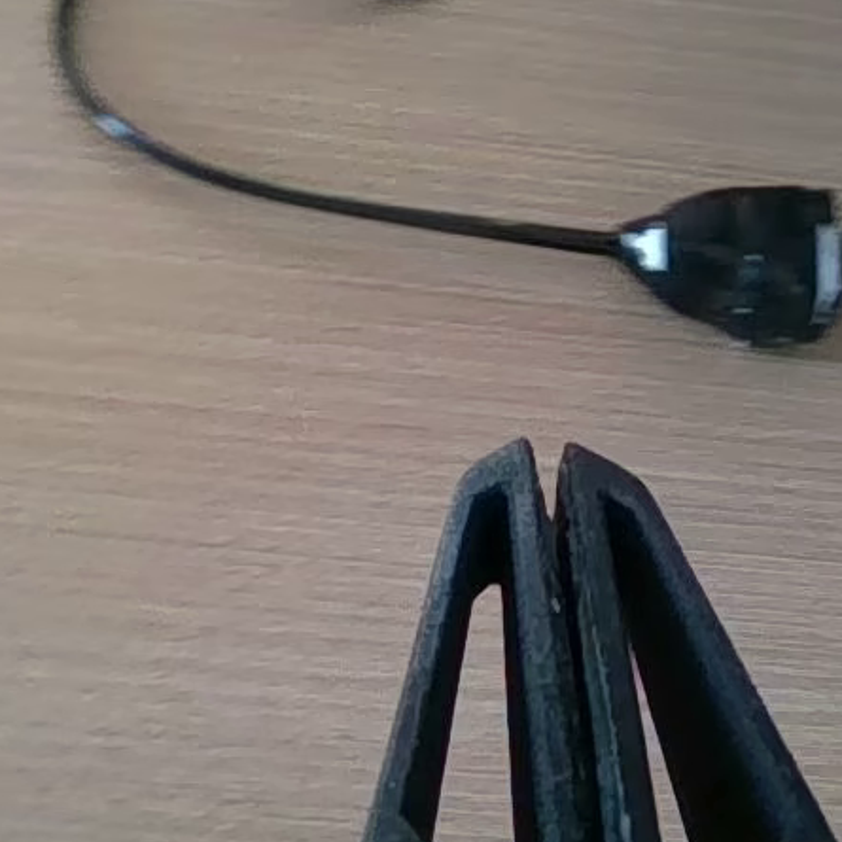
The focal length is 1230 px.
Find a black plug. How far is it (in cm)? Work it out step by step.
Pixel: (738, 254)
Opposite edges: (685, 199), (835, 316)
Apparent size = √((835 - 685)² + (316 - 199)²) = 190 px
Real size ≈ 3.8 cm
Distance from the camera = focal length × real size / apparent size = 1230 × 3.8 / 190 = 24.6 cm
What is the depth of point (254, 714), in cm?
21.0
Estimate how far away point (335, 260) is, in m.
0.255
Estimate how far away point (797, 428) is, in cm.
24.6
